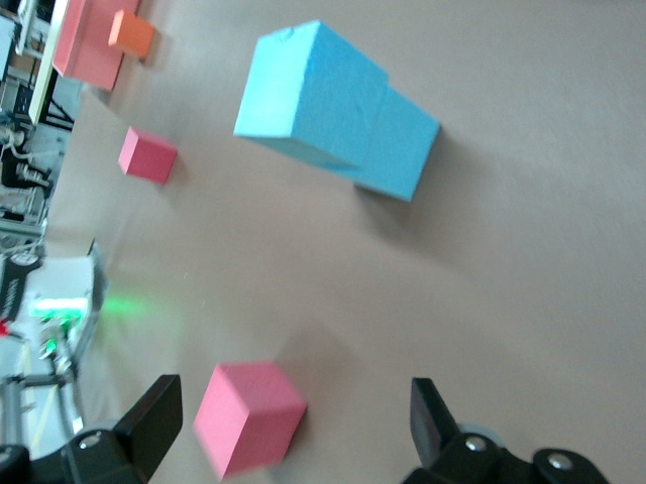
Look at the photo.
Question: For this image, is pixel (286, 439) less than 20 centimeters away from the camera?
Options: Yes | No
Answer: No

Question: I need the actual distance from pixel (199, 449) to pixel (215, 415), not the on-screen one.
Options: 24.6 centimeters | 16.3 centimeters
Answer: 16.3 centimeters

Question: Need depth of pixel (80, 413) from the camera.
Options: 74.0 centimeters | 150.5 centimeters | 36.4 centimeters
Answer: 74.0 centimeters

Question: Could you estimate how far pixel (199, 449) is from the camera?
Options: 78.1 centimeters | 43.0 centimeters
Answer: 43.0 centimeters

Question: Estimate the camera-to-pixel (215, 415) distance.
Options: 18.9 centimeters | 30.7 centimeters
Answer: 30.7 centimeters

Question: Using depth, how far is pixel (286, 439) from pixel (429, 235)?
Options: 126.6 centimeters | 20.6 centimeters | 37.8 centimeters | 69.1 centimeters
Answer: 20.6 centimeters

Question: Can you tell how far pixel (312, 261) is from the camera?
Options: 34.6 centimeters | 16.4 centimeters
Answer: 34.6 centimeters

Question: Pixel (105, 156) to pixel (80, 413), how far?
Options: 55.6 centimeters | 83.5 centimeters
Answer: 55.6 centimeters

